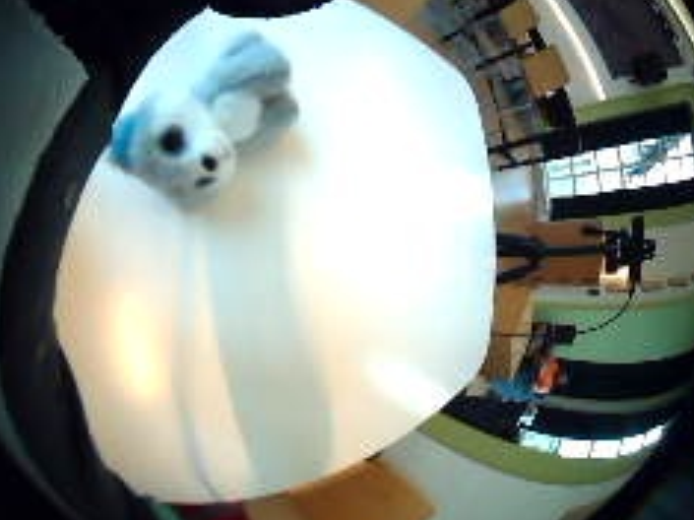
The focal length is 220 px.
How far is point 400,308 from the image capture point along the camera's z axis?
30.1cm

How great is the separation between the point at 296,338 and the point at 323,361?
4.7 centimetres

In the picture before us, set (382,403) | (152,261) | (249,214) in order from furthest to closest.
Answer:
(382,403)
(249,214)
(152,261)

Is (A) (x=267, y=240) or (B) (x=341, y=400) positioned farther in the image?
(B) (x=341, y=400)

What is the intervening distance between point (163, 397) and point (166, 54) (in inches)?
12.17

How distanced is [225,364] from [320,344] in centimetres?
9.6

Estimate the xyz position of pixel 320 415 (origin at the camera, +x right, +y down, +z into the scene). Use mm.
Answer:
(-27, 190, 241)

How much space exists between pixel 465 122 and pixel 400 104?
9.39 inches

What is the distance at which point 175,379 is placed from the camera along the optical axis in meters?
0.145

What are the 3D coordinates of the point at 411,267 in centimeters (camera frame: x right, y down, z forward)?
(9.1, 1.1, 31.0)

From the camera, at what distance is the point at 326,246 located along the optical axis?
22.2cm

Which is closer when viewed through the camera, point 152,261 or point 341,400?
point 152,261

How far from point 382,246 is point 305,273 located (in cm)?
10.5

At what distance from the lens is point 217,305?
164 millimetres

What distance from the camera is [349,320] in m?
0.249

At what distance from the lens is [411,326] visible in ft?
1.061

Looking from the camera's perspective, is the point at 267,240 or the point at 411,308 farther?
the point at 411,308

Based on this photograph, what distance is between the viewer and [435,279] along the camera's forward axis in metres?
0.352

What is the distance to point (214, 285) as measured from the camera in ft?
0.530

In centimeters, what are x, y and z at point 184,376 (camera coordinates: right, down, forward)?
(-13.5, 10.6, 15.0)

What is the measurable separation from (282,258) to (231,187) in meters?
0.076

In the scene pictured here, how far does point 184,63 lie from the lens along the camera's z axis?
113 mm

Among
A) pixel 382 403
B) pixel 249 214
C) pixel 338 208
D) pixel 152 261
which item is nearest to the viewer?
pixel 152 261
